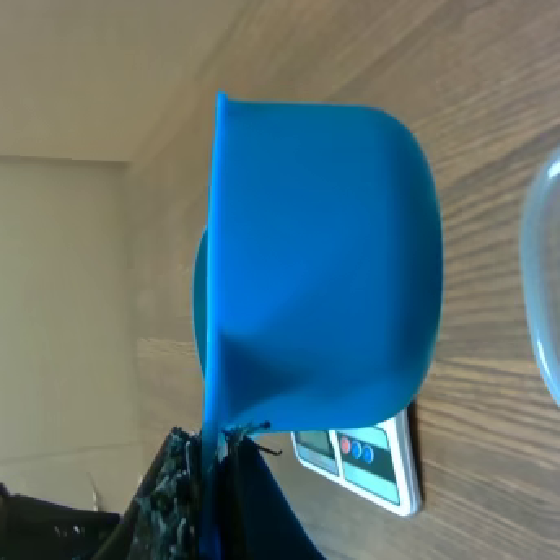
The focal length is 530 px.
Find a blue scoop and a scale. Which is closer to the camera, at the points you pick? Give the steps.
Blue scoop: at (319, 256), depth ≈ 9.7 cm
Scale: at (363, 458), depth ≈ 38.6 cm
Compare the depths: 9.7 < 38.6
Closer to the camera: blue scoop
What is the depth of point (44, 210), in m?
1.03
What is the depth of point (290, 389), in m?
0.10
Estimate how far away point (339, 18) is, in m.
0.42
